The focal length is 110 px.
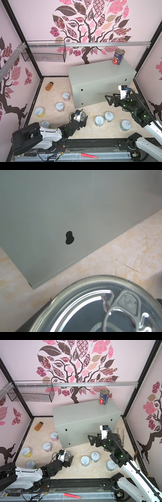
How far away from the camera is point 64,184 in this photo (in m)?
0.121

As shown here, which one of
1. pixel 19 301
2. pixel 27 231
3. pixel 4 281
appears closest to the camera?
pixel 27 231

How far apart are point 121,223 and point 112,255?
0.074m

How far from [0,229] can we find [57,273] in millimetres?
113

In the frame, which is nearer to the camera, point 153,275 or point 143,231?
point 153,275

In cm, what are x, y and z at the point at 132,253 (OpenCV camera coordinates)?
(11.9, 0.6, 23.0)

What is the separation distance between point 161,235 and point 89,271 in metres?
0.227

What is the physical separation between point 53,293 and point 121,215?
0.192 m

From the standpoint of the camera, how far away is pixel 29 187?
0.354ft

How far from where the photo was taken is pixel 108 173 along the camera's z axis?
0.463ft

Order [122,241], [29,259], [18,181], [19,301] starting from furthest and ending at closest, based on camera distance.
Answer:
[122,241], [19,301], [29,259], [18,181]

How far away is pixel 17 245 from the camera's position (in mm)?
137

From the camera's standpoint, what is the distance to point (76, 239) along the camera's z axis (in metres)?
0.183

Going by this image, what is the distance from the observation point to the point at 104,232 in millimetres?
220

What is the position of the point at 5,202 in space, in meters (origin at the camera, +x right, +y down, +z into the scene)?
(-0.063, -0.039, 0.107)

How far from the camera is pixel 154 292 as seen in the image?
0.568ft

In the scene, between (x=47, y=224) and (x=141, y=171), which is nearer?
(x=47, y=224)

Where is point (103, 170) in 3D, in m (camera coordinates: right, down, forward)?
(0.030, -0.100, 0.135)

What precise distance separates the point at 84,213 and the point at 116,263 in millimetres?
117

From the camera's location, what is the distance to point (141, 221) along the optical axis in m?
0.305

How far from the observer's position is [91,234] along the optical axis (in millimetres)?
200

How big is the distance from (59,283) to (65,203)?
127 millimetres

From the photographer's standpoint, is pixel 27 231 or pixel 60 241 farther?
pixel 60 241
